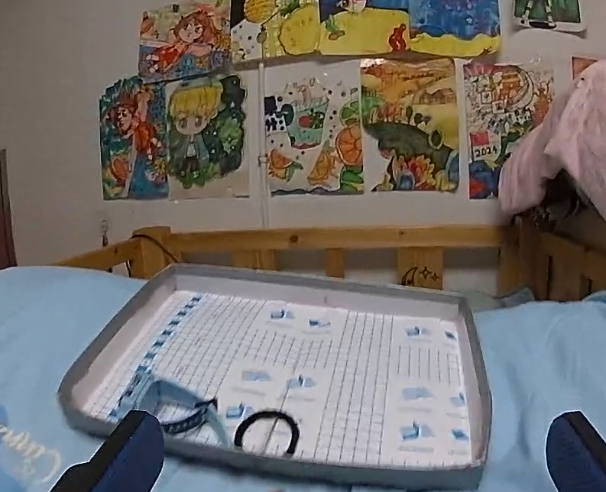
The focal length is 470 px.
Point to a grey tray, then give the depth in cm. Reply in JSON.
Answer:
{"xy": [474, 379], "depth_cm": 38.4}

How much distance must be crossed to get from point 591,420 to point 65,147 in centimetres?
159.1

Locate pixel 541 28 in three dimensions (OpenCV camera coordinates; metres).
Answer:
(0.636, -0.618, 1.076)

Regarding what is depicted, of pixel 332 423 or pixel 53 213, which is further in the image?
pixel 53 213

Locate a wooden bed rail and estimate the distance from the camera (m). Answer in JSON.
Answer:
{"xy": [318, 245], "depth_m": 1.249}

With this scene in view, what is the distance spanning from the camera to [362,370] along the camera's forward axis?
0.420m

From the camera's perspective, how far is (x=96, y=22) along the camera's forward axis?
1.324m

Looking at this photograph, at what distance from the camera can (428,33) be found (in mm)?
1145

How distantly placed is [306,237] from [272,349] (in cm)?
81.8

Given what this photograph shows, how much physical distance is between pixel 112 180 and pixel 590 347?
1.377 meters

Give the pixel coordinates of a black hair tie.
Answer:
(266,430)

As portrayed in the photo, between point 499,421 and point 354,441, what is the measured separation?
0.117 metres

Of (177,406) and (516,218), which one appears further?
(516,218)

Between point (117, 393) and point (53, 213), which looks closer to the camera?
point (117, 393)

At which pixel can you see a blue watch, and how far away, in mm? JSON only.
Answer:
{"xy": [184, 406], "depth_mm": 367}

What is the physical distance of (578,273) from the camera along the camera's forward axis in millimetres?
819

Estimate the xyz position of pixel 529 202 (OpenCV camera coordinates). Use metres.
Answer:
(0.487, -0.102, 0.933)

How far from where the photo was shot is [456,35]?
1.130 meters

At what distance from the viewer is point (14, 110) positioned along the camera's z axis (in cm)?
143.9

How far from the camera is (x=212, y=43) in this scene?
4.149ft

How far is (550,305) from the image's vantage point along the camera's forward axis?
49.4 cm
